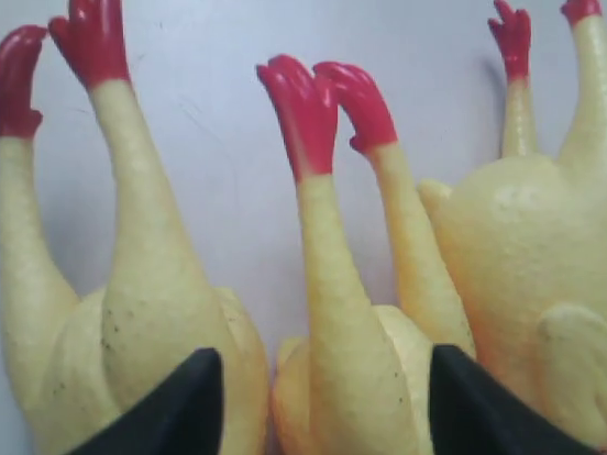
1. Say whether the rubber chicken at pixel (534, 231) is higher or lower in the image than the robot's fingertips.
higher
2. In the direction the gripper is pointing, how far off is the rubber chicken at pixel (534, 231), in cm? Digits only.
9.2
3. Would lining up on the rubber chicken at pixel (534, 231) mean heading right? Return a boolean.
true
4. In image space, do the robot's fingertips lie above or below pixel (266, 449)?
above
